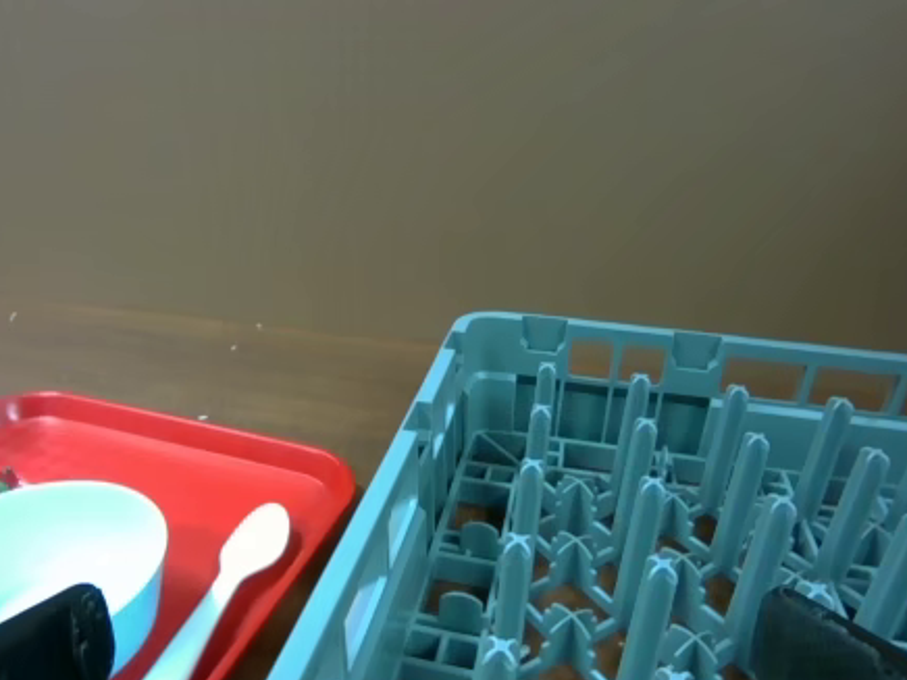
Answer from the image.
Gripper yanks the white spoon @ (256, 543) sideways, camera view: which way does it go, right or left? right
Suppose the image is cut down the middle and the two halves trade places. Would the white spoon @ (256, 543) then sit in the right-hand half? yes
